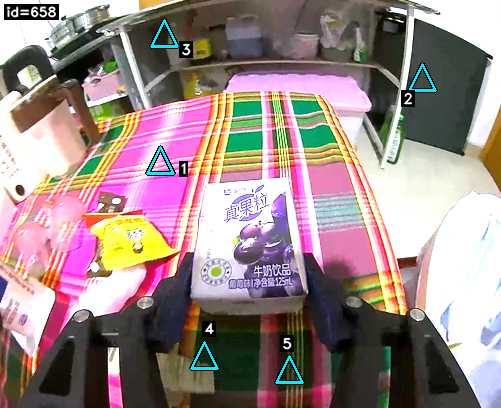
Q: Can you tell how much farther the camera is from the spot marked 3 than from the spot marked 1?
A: Roughly 58.0 centimeters.
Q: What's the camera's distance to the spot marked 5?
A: Roughly 9.5 centimeters.
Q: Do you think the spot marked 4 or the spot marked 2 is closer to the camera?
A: The closer one is the spot marked 4.
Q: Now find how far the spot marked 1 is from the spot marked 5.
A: Just about 21.7 centimeters.
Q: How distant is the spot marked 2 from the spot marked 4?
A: Around 125.6 centimeters.
